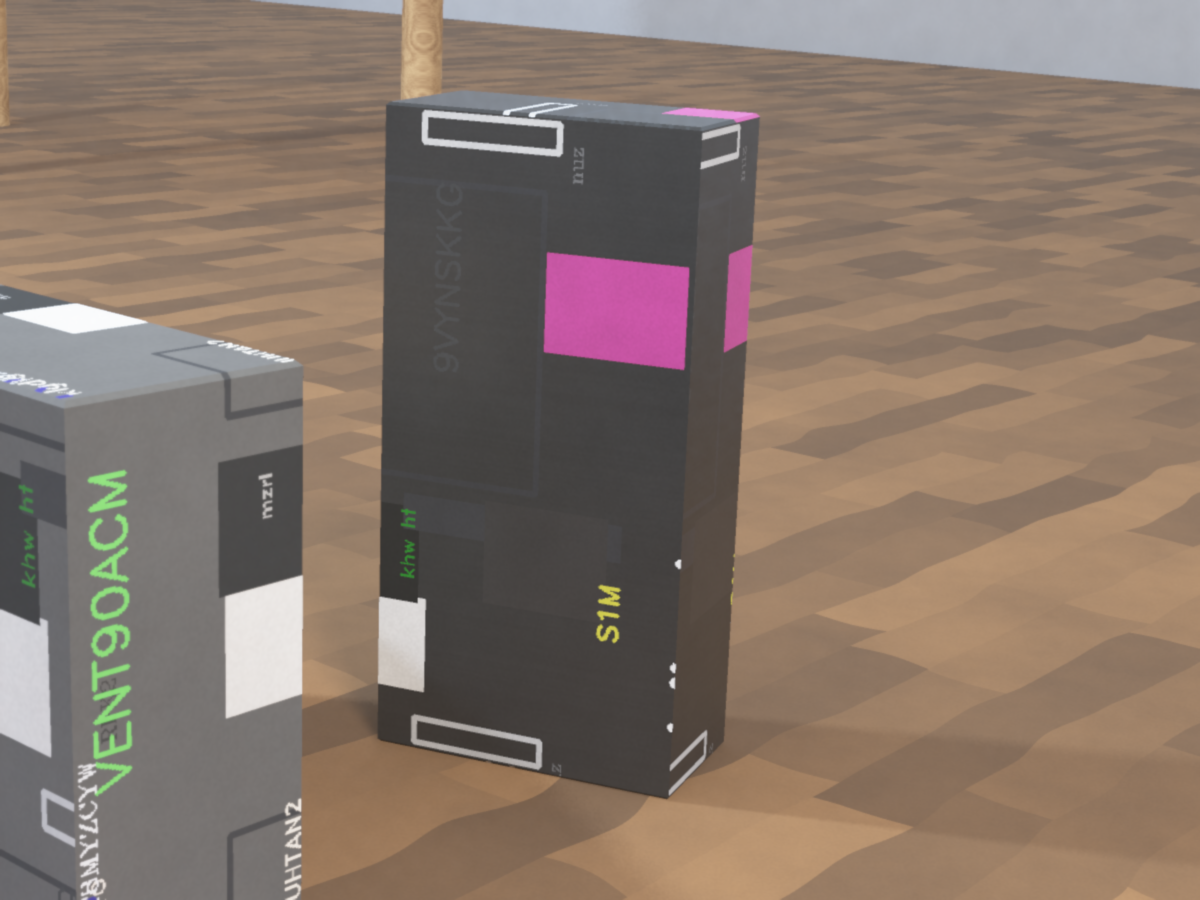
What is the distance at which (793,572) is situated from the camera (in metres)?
0.743

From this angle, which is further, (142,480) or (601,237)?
(601,237)

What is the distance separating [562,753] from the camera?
0.561m

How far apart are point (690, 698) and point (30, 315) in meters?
0.273

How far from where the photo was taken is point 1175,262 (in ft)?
4.710

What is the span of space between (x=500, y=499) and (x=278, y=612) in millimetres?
247

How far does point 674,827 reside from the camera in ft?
1.761

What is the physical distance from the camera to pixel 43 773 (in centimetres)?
28.9

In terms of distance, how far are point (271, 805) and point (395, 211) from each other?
0.258 metres

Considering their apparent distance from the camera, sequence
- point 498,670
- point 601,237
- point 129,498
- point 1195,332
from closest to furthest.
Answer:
point 129,498
point 601,237
point 498,670
point 1195,332

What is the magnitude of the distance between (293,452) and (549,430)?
0.242 metres

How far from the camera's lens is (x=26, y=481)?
0.280 meters

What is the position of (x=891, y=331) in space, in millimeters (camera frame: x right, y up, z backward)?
(159, 65, -1167)

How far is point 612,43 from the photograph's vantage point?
3.275 meters

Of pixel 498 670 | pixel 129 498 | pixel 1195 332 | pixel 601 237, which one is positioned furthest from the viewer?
pixel 1195 332

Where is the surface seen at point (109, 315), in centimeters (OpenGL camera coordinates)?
(-7.5, 2.0, -32.5)

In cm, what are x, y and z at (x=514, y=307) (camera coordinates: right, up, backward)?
(-2.2, 3.6, -53.8)

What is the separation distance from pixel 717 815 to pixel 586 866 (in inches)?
1.82

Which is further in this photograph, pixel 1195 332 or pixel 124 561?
pixel 1195 332

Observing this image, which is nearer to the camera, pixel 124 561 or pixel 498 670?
pixel 124 561

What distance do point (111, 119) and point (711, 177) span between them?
1.589 m

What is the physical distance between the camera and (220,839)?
1.005 feet

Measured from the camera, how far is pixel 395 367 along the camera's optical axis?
1.821 feet
